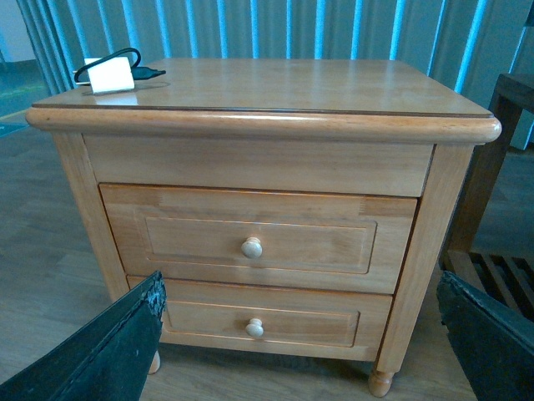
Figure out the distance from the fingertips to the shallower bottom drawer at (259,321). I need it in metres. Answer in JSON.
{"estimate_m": 0.419}
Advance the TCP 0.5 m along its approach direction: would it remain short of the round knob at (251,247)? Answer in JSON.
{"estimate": false}
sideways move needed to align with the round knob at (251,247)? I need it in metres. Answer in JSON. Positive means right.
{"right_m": -0.028}
